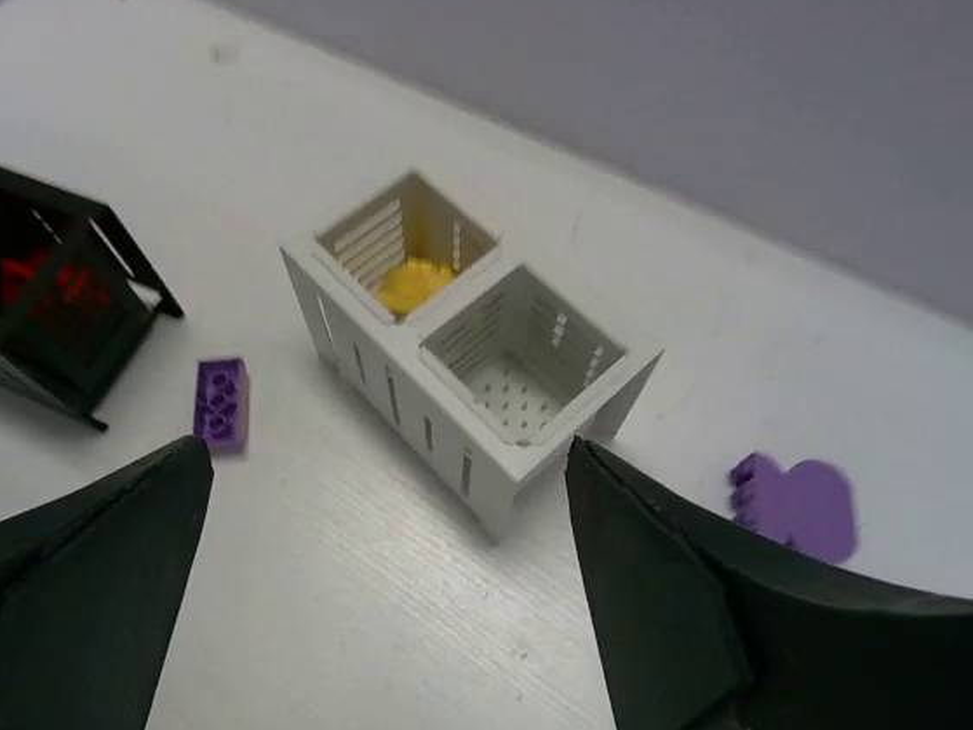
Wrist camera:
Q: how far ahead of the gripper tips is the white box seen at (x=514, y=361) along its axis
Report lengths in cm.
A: The white box seen at (x=514, y=361): 21.9 cm.
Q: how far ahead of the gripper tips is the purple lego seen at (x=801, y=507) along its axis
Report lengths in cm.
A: The purple lego seen at (x=801, y=507): 11.5 cm.
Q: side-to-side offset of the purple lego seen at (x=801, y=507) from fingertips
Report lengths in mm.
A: Maybe 234 mm right.
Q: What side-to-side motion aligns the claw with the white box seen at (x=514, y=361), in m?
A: From here, 0.070 m right.
